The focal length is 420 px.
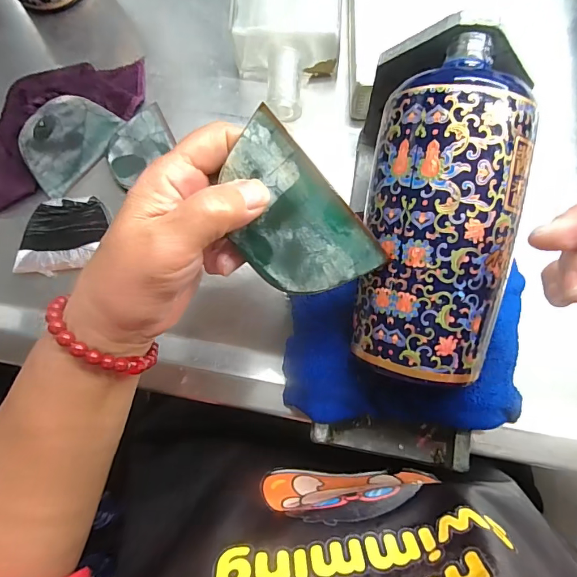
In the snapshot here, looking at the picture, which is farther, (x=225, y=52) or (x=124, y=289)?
(x=225, y=52)

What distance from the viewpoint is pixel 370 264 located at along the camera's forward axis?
0.217 metres

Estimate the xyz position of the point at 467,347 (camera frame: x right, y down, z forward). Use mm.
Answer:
(94, 31, 217)

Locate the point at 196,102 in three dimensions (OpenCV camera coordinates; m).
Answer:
(-0.081, -0.165, 0.369)

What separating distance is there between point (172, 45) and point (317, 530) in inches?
16.08

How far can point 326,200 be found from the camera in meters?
0.211

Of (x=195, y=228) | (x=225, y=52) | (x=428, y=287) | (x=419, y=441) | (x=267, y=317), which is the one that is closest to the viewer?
(x=195, y=228)

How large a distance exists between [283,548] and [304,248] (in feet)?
0.503

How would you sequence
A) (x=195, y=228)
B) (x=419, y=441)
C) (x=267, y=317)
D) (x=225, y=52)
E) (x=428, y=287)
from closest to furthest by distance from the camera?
(x=195, y=228) < (x=428, y=287) < (x=419, y=441) < (x=267, y=317) < (x=225, y=52)

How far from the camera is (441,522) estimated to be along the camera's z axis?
0.695ft

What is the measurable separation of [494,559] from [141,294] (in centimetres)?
19.0

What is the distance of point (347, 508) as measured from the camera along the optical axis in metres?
0.241

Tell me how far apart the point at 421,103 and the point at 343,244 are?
0.267 ft

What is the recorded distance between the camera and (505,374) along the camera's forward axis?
0.880 ft

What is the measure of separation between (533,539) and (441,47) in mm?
275

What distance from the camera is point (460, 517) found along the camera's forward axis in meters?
0.210

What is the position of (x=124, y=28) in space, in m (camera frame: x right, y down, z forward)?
(-0.154, -0.246, 0.394)

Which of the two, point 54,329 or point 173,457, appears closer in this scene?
point 54,329

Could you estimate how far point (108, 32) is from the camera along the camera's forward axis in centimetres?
39.5

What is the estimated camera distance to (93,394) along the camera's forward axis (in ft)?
0.743

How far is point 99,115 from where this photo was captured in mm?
355

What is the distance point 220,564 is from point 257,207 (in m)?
0.178
